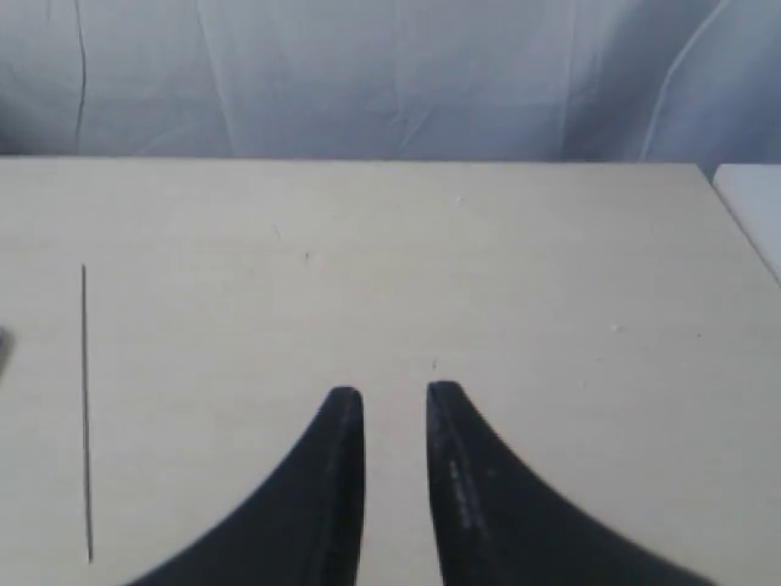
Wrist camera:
Input: What distance along the pointing axis separates the jaws from the skewer at pixel (86,416) (meters)? Digits only.
Output: 0.309
Input: How far do I shift left or right to line up with the skewer at pixel (86,416) (meters)?
Output: 0.236 to the left
